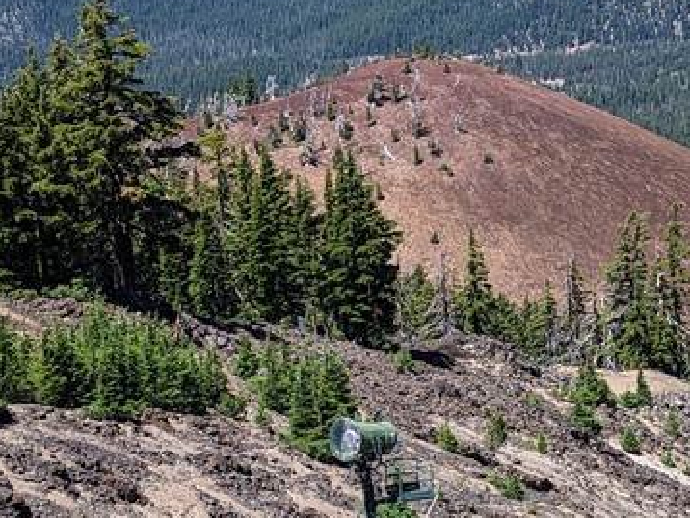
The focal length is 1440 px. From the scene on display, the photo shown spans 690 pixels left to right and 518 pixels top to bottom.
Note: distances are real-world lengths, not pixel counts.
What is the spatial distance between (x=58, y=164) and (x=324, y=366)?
17014 mm

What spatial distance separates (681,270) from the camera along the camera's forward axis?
79446 millimetres

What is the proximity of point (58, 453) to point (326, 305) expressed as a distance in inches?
1400

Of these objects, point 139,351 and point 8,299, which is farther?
point 8,299

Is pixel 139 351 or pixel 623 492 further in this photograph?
pixel 623 492

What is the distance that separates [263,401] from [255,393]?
1.91 meters

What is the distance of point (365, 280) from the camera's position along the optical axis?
62.2m

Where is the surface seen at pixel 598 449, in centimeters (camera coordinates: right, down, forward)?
(811, 610, 4581)

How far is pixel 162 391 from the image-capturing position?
33439 millimetres

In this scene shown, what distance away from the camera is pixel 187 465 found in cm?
2952

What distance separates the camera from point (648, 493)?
41.5 meters

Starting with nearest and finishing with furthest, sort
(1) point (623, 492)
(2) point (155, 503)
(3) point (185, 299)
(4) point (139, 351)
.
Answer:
(2) point (155, 503)
(4) point (139, 351)
(1) point (623, 492)
(3) point (185, 299)

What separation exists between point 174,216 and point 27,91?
7.93 m

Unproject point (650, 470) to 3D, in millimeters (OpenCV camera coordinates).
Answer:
(9715, 6732, 45472)

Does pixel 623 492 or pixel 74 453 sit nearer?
pixel 74 453

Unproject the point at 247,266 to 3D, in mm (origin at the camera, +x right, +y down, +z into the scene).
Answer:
(-4608, 384, 68587)

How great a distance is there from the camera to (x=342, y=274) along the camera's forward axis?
204ft

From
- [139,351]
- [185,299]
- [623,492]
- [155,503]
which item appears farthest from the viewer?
[185,299]

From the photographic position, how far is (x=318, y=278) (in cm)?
6559

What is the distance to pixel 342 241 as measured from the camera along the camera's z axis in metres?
62.5

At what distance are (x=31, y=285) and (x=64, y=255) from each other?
1733 millimetres

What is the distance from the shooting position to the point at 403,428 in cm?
3981

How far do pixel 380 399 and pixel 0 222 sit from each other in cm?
1591
